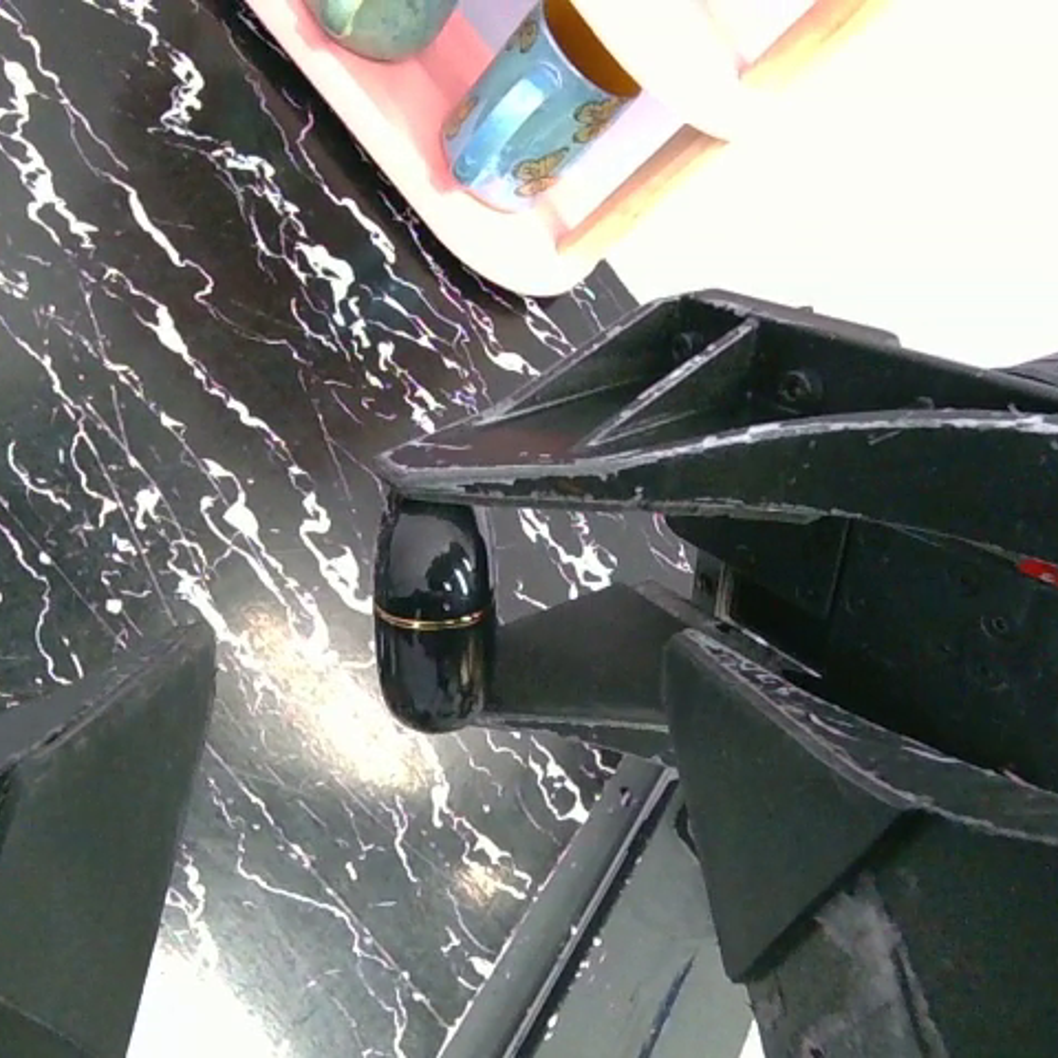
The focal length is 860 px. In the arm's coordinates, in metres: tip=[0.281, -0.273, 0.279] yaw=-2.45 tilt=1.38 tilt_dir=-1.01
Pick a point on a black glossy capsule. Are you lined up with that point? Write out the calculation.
Black glossy capsule: pixel (430, 629)
Going straight down, the gripper lands at: (431, 650)
Offset right in the picture ≈ -0.002 m
Offset up in the picture ≈ 0.003 m
Picture right, in the arm's axes = (cos(yaw), sin(yaw)) = (cos(-2.45), sin(-2.45)) = (-0.770, -0.638)
Picture up, in the arm's axes = (-sin(yaw), cos(yaw)) = (0.638, -0.770)
Move = offset right × picture right + offset up × picture up = -0.002 × (-0.770, -0.638) + 0.003 × (0.638, -0.770) = (0.003, -0.001) m
New position = tip + move = (0.281, -0.273) + (0.003, -0.001) = (0.284, -0.274) m
Distance to move = √(0.003² + (-0.001)²) = 0.003 m
Lined up (within 0.02 m)? 0.003 < 0.02, so yes
